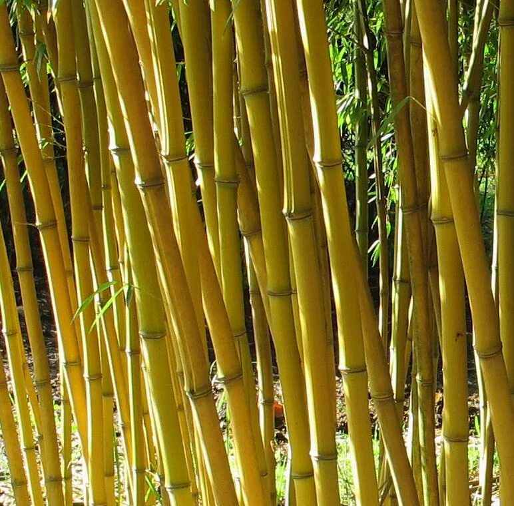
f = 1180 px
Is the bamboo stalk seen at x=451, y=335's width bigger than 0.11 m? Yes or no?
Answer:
no
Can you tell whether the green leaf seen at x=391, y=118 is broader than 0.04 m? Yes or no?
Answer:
no
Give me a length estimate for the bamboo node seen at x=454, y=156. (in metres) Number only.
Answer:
0.05
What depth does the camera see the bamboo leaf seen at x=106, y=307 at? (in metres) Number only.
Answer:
2.56
